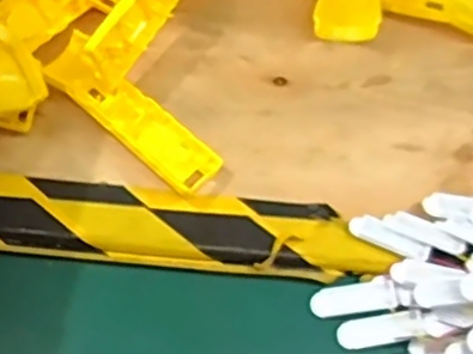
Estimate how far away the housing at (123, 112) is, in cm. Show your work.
Endpoints: (61, 52), (205, 184)
Physical span: about 15.2 cm
Span in pixels = sqrt((205 - 61)^2 + (184 - 52)^2) = 195 px
Focal length: about 710 px
Distance from the camera = focal length * physical span / span in pixels = 710 * 15.2 / 195 = 55.3 cm
